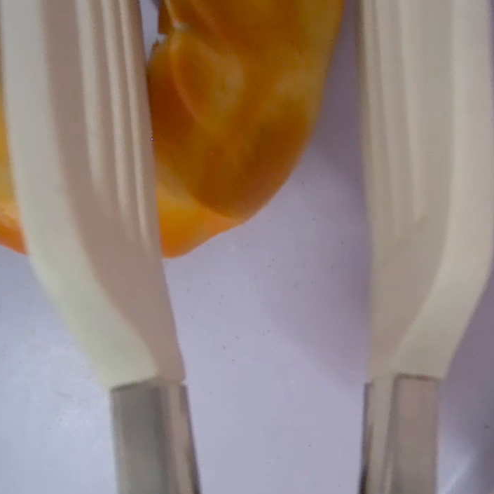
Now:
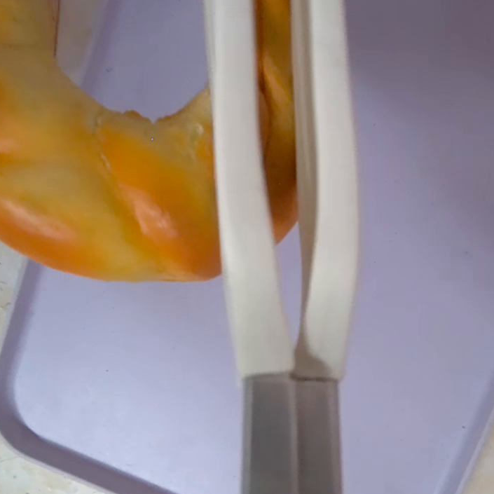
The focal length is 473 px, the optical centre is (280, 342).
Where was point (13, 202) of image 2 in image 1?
moved
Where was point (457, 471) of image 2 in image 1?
[464, 492]
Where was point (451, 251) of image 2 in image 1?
out of view
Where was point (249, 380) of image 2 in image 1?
moved
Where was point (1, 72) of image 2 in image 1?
moved
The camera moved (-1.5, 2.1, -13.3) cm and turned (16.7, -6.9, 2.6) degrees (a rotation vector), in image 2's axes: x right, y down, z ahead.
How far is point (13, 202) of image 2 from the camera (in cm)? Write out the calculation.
Same point in image 1: it moved, so can't triangulate
Estimated depth ≈ 9.5 cm
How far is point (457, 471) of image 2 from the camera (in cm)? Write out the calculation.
Same point in image 1: (464, 492)
Lens distortion: small, but non-square pixels can throw off triangulation
Estimated depth ≈ 26.7 cm
